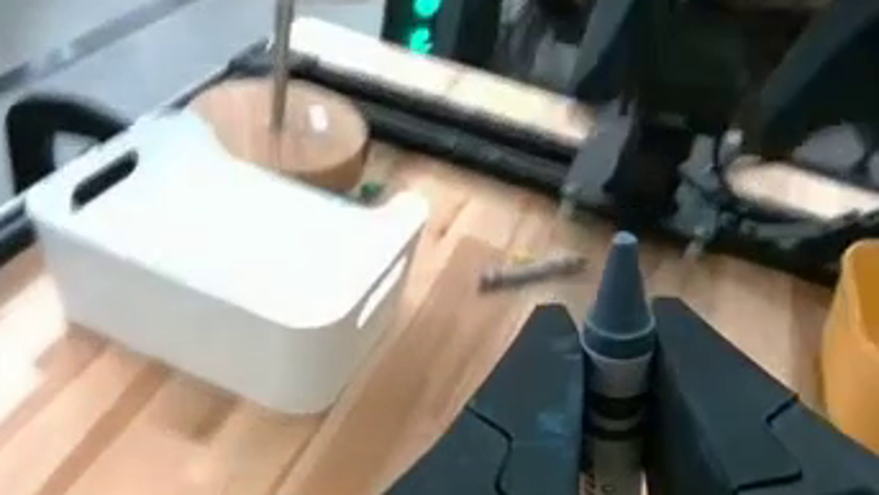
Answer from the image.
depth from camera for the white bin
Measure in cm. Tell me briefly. Its depth is about 55.9 cm.
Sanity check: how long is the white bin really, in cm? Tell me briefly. It's 21.0 cm long.
